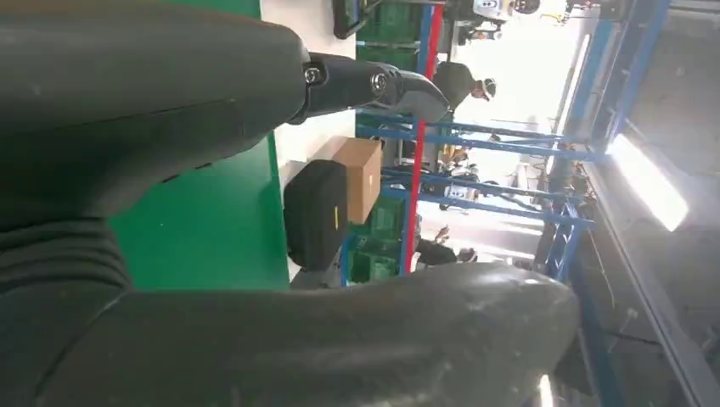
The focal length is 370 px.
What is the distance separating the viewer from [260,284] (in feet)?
2.79
